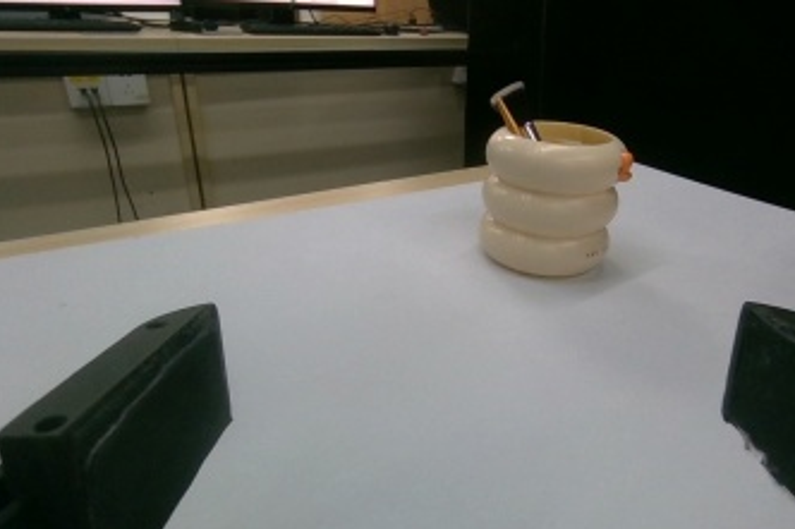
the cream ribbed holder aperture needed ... 94 mm
